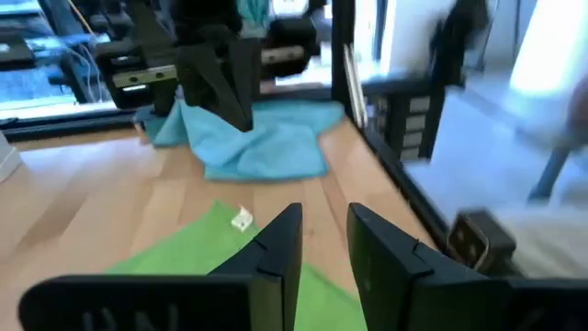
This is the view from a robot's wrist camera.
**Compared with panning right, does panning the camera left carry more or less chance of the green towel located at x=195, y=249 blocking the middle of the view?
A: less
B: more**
B

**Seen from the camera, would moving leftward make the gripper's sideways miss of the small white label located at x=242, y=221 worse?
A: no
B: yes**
A

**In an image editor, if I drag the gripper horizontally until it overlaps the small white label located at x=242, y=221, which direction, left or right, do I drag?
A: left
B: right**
A

